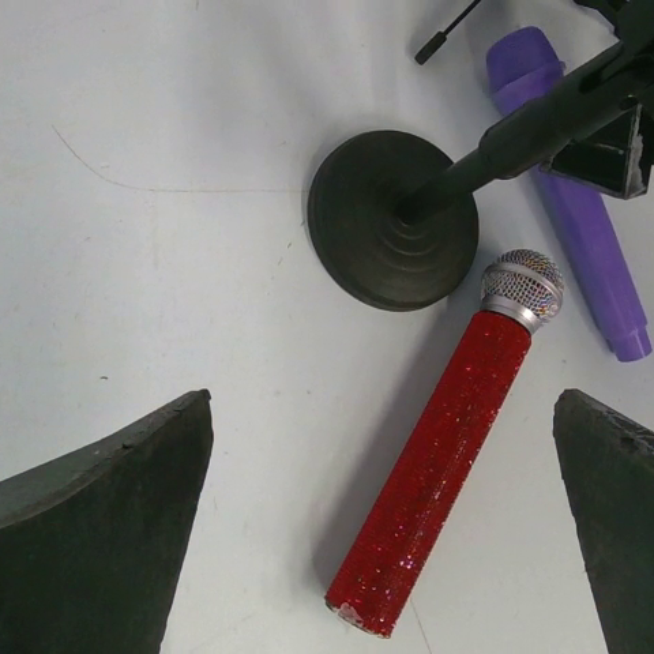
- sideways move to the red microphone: 3 cm right
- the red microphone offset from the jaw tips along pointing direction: 8 cm
